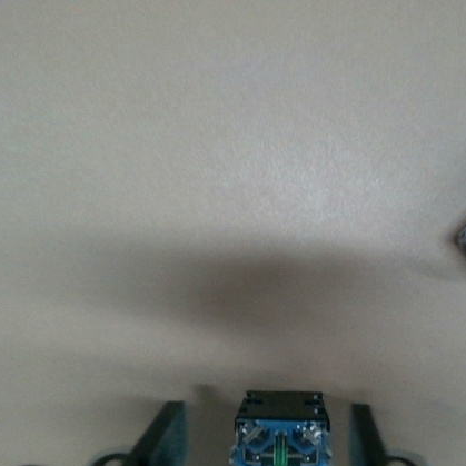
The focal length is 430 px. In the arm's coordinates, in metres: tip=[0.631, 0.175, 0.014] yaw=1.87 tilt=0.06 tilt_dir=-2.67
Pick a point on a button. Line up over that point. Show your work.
Button: pixel (278, 460)
Spot straight below the gripper: (270, 425)
Offset right in the picture ≈ 0.004 m
Offset up in the picture ≈ -0.008 m
Picture right, in the arm's axes = (cos(yaw), sin(yaw)) = (cos(1.87), sin(1.87)) = (-0.295, 0.956)
Picture up, in the arm's axes = (-sin(yaw), cos(yaw)) = (-0.956, -0.295)
Move = offset right × picture right + offset up × picture up = 0.004 × (-0.295, 0.956) + (-0.008) × (-0.956, -0.295) = (0.006, 0.006) m
Target = tip + move = (0.631, 0.175) + (0.006, 0.006) = (0.637, 0.181) m
Length of the move = √(0.006² + 0.006²) = 0.008 m
Lined up before moving (within 0.02 m)? 0.008 < 0.02, so yes
